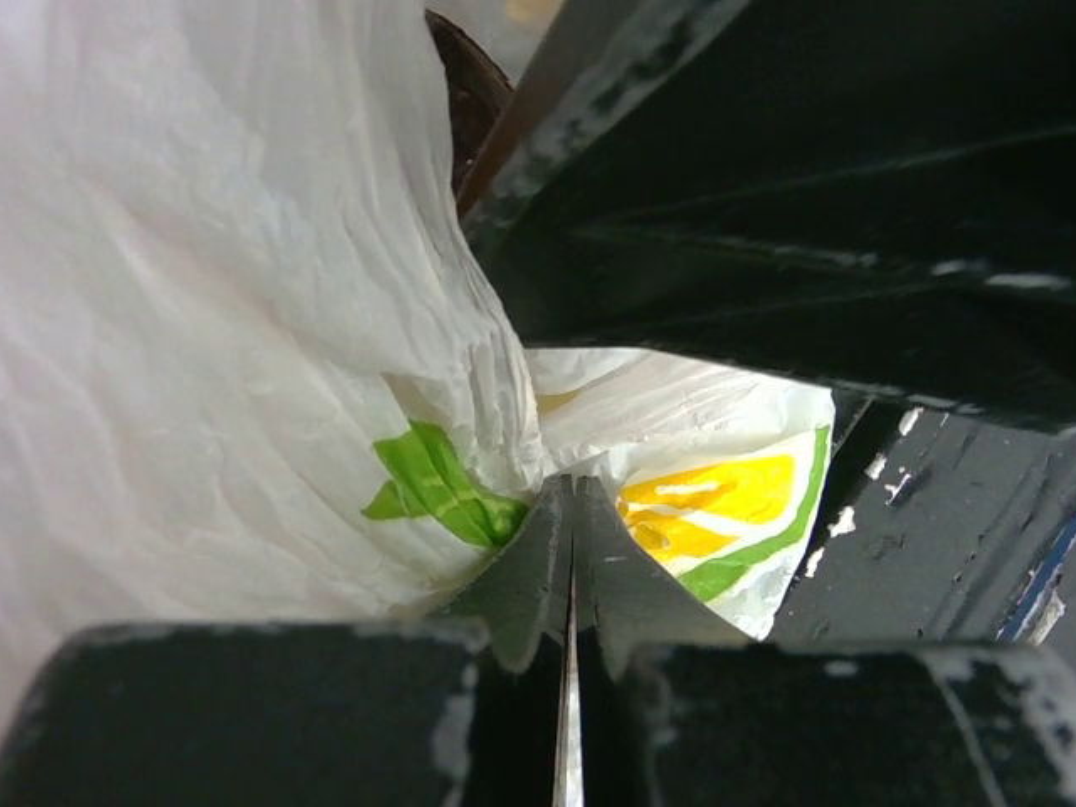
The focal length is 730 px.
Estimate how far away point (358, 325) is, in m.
0.148
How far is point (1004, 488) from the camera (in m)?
0.194
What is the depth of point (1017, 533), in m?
0.194
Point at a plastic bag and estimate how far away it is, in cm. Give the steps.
Position in the image: (700, 436)
Endpoints: (554, 459), (815, 518)
Size in the image = √((815 - 554)² + (518 - 459)²) = 268 px
Real size ≈ 5.9 cm
Depth = focal length × real size / size in the image = 730 × 5.9 / 268 = 16.1 cm
